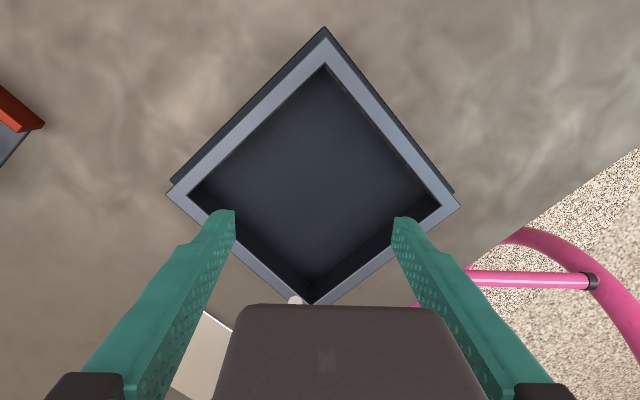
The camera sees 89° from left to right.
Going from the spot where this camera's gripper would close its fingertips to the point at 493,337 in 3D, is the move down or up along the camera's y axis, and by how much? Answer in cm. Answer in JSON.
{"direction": "down", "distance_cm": 2.3}

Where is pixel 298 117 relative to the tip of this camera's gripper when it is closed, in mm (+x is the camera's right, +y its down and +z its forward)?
(-19, -96, 153)

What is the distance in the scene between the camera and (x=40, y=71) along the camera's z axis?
0.981ft

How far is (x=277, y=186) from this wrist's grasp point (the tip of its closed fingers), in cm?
18.5

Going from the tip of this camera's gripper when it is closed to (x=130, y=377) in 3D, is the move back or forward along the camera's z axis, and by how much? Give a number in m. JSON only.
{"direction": "back", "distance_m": 0.096}

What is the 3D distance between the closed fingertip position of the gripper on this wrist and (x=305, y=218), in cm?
19.3

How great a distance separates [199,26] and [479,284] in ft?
1.80

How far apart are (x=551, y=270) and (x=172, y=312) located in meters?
1.72

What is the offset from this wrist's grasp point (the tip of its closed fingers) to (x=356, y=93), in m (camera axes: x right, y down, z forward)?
(0.033, -0.104, 0.105)

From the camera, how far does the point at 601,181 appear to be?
1281mm

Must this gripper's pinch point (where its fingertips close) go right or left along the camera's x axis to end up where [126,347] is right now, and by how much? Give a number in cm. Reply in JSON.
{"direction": "left", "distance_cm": 4.4}

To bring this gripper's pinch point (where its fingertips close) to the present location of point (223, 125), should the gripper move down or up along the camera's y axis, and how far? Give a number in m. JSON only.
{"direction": "up", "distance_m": 0.089}

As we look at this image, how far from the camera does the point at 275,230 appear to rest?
1.194 ft

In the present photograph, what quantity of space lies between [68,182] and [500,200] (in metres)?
0.46

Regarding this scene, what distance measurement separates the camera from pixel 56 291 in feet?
1.25

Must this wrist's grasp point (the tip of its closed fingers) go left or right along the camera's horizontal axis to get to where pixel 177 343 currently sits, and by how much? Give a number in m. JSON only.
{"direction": "left", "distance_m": 0.037}

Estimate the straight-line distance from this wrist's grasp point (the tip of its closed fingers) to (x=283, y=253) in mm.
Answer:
216

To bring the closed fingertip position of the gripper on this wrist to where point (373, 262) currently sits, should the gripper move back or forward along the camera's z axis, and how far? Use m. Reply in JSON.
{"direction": "forward", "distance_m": 0.164}

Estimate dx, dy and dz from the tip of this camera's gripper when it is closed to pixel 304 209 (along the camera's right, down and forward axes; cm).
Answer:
(-1.4, -0.4, 18.8)

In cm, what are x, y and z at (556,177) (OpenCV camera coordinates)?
(25.9, -2.5, 35.5)
